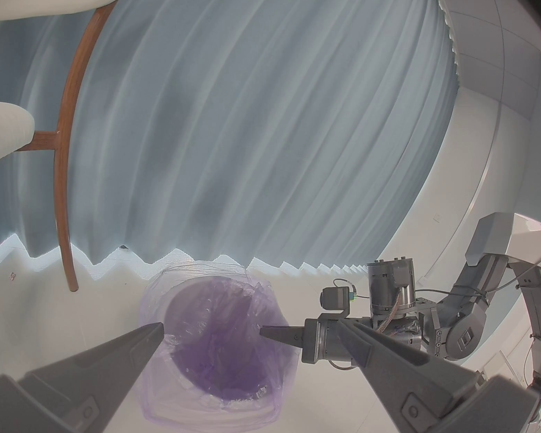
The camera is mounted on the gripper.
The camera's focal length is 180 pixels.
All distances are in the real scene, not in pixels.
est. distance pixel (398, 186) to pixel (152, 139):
1560 mm
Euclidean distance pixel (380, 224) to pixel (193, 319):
1597 mm
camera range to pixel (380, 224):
1436 mm
